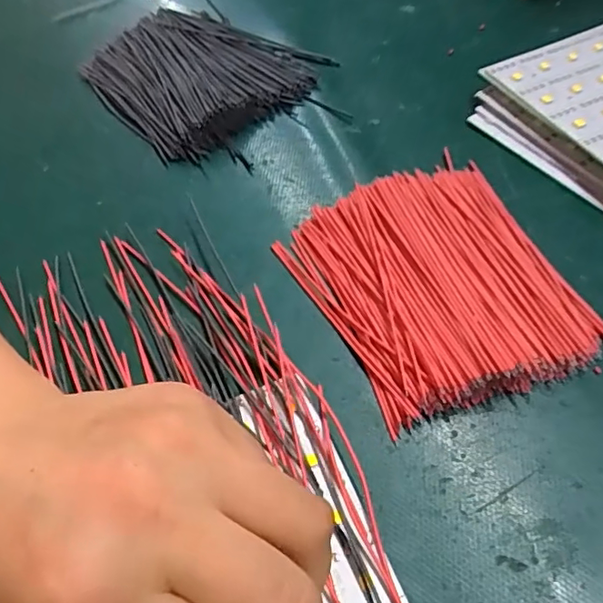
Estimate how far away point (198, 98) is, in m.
0.325
